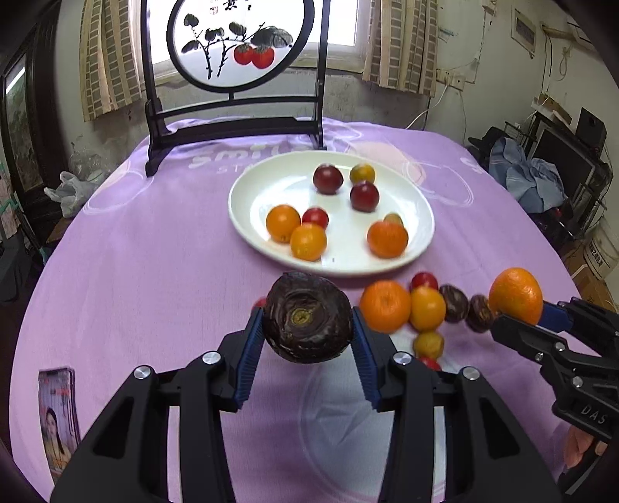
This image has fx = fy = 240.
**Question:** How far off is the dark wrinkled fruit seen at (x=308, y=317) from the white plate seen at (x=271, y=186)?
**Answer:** 261 mm

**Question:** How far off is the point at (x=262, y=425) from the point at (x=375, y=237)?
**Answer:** 199 mm

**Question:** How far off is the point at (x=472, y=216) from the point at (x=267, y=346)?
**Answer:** 364 mm

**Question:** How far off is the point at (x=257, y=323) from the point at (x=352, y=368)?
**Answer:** 113 mm

